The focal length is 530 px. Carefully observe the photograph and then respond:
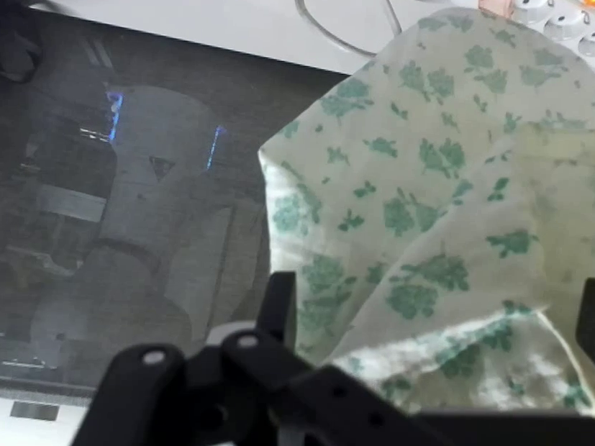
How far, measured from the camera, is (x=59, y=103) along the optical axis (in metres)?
0.634

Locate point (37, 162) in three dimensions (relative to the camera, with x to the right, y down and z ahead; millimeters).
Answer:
(-290, -68, 623)

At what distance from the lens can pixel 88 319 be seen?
60.0 cm

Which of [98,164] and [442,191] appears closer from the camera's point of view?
[442,191]

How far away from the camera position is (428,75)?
23.9cm

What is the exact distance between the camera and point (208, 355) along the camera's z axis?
11.9 centimetres

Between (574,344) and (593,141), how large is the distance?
87 mm

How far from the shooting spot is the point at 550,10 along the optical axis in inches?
17.55

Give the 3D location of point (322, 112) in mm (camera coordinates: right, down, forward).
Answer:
(11, -47, 227)

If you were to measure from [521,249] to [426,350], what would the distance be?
1.60 inches

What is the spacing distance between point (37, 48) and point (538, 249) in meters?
0.622

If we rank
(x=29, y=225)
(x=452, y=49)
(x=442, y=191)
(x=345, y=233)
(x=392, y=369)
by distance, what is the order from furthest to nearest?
1. (x=29, y=225)
2. (x=452, y=49)
3. (x=442, y=191)
4. (x=345, y=233)
5. (x=392, y=369)

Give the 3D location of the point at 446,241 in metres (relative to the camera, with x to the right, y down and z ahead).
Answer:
(0.046, 0.006, 0.159)

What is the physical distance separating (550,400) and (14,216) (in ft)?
1.967

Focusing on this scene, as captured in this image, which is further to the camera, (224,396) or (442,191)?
(442,191)

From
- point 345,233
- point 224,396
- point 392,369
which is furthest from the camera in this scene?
point 345,233

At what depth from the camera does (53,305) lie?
1.963ft

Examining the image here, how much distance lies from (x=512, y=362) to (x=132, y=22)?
59.1 cm

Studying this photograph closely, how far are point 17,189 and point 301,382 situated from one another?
610mm

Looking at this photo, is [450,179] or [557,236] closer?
[557,236]

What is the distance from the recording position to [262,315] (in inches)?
5.13

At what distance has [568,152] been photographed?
188mm

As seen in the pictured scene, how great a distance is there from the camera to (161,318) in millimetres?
611
